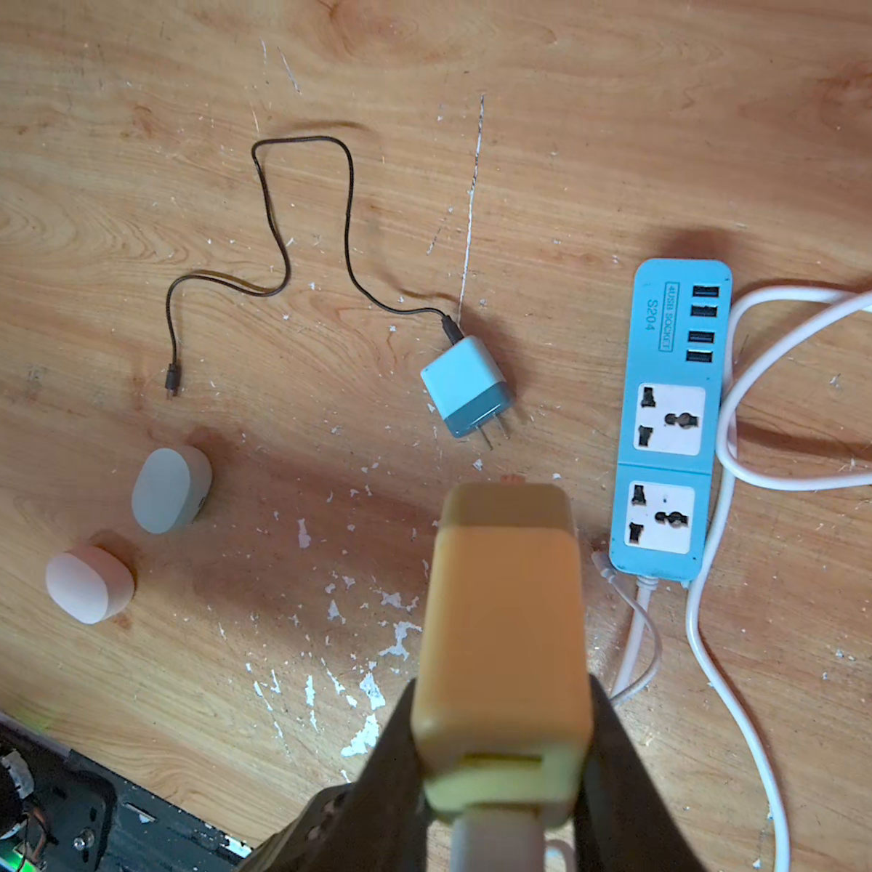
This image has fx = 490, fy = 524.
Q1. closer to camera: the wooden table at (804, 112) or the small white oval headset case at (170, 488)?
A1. wooden table

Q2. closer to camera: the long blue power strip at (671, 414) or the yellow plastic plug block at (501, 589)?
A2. yellow plastic plug block

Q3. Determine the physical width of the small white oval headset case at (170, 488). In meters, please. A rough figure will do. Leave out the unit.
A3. 0.05

